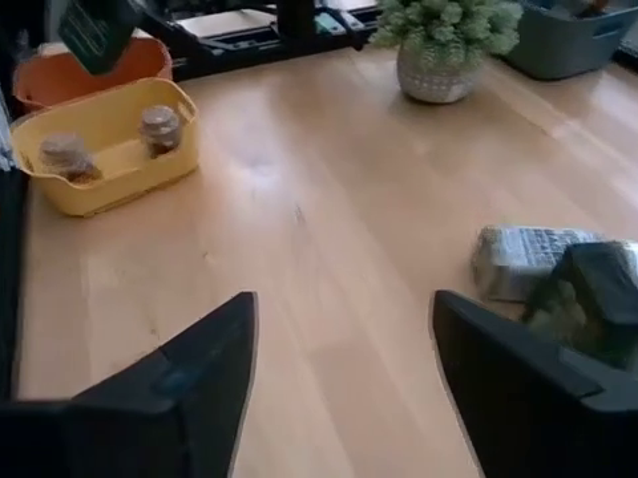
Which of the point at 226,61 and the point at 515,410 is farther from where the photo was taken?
the point at 226,61

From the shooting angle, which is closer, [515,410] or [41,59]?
[515,410]

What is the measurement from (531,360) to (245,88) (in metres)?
0.531

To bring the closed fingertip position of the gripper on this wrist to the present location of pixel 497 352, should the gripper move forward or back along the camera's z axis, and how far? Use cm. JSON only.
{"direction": "back", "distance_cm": 3.1}

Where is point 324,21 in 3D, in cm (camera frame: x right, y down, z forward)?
(0.8, -31.1, 61.5)

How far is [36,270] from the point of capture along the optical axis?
1.145 ft

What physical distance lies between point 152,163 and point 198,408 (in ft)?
1.180

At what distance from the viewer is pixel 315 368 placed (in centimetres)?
29.2

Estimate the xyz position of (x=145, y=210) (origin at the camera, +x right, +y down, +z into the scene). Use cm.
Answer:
(-16.1, -2.6, 39.5)

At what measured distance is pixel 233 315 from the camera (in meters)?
0.088

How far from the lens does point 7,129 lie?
43.9cm

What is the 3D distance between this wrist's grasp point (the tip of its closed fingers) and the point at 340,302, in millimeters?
221

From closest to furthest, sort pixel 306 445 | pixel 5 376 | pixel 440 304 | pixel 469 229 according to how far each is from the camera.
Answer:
1. pixel 440 304
2. pixel 306 445
3. pixel 5 376
4. pixel 469 229

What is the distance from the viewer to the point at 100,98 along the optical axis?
0.413m

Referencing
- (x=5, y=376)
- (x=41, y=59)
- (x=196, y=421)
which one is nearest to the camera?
(x=196, y=421)

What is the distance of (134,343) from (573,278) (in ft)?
0.949

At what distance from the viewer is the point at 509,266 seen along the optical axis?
11.77 inches

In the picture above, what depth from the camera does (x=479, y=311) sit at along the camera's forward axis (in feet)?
0.296

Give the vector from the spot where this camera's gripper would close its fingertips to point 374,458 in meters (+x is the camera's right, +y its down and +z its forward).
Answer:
(0.026, 0.111, 0.145)

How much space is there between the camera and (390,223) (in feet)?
1.256

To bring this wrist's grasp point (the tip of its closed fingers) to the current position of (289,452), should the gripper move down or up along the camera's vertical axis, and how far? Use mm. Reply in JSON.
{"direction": "down", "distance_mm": 109}

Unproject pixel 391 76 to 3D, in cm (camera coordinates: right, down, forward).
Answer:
(9.3, -20.9, 55.7)

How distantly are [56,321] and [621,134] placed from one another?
57.1cm

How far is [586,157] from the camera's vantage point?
443 mm

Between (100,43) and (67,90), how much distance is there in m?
0.101

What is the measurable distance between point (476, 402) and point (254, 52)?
0.567 meters

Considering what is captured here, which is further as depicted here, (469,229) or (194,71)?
(194,71)
